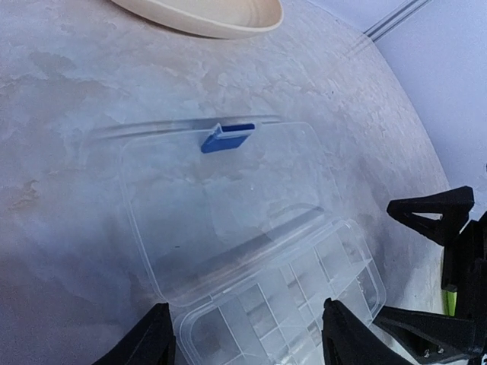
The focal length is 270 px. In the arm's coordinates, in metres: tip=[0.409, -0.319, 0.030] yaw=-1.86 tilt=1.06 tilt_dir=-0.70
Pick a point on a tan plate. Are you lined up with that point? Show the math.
Tan plate: at (195, 19)
Where the gripper would land, going straight down: (219, 315)
Error right in the picture ~ -0.038 m
Error up in the picture ~ 0.152 m
Picture right, in the arm's axes = (cos(yaw), sin(yaw)) = (cos(-1.86), sin(-1.86)) = (-0.285, -0.958)
Picture up, in the arm's axes = (-sin(yaw), cos(yaw)) = (0.958, -0.285)
Move = error right * picture right + error up * picture up = -0.038 * (-0.285, -0.958) + 0.152 * (0.958, -0.285) = (0.156, -0.007) m
New position = tip + move = (0.409, -0.319) + (0.156, -0.007) = (0.565, -0.326) m
Distance to move = sqrt(0.156**2 + (-0.007)**2) = 0.156 m
Lined up (within 0.02 m)? 0.156 >= 0.02, so no
